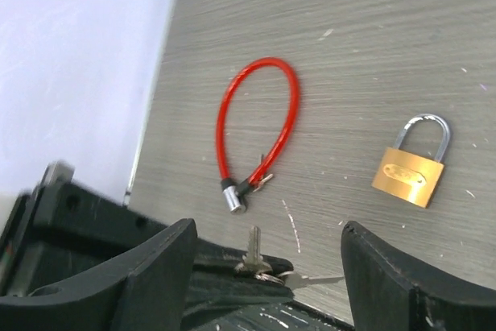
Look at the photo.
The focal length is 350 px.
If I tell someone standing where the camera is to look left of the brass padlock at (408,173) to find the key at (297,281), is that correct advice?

yes

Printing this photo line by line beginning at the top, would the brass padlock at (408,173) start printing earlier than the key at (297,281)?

yes

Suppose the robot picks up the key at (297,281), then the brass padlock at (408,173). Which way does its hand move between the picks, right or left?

right

